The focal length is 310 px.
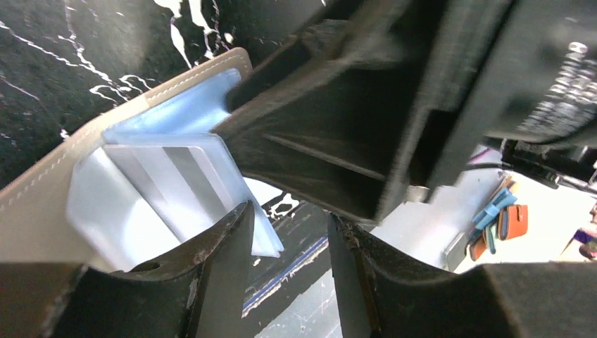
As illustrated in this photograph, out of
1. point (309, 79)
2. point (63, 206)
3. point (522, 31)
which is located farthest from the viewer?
point (63, 206)

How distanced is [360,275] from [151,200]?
0.125 metres

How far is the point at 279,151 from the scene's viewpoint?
12.1 cm

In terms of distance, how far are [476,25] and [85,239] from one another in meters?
0.184

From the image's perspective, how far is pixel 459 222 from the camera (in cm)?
63.7

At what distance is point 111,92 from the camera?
13.7cm

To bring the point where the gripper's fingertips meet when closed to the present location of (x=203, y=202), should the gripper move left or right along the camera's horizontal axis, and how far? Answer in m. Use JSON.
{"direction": "left", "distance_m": 0.042}

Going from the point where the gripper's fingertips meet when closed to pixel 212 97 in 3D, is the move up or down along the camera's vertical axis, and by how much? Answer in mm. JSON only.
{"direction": "up", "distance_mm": 57}

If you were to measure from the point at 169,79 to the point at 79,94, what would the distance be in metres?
0.039

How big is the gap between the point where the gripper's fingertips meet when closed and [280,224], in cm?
11.4

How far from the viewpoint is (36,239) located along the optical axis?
0.140m

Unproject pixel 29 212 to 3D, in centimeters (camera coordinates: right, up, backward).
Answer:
(-11.7, -1.8, -13.4)

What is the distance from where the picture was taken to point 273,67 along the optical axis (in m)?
0.142

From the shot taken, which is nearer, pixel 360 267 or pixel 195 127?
pixel 360 267

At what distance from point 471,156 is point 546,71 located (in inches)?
1.17

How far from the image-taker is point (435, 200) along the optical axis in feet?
1.568

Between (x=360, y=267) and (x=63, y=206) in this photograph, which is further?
(x=63, y=206)

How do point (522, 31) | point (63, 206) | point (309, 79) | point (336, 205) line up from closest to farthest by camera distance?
point (522, 31) → point (309, 79) → point (336, 205) → point (63, 206)

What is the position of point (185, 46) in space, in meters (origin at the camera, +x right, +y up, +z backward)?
(-0.053, 0.062, -0.148)

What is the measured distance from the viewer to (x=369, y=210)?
0.114 m

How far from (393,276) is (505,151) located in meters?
0.354

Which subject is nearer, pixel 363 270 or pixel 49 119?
pixel 363 270

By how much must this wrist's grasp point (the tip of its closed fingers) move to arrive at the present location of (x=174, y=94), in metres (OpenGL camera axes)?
(-0.057, 0.057, -0.003)

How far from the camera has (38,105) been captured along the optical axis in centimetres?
12.3

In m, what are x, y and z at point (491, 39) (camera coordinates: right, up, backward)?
(0.048, 0.033, -0.074)

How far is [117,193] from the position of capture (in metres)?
0.151

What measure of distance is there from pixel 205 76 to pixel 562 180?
0.343 meters
